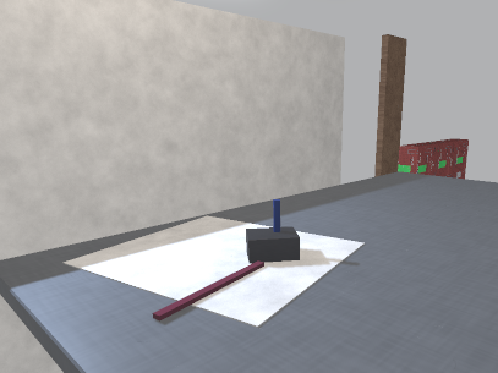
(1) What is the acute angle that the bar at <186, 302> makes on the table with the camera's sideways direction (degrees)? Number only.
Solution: 51
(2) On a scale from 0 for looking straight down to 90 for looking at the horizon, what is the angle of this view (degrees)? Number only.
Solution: 79
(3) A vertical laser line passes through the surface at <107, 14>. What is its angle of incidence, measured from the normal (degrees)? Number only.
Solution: 90
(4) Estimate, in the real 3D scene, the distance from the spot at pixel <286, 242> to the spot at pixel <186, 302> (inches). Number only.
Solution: 6.6
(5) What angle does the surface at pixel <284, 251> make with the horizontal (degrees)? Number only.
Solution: 90
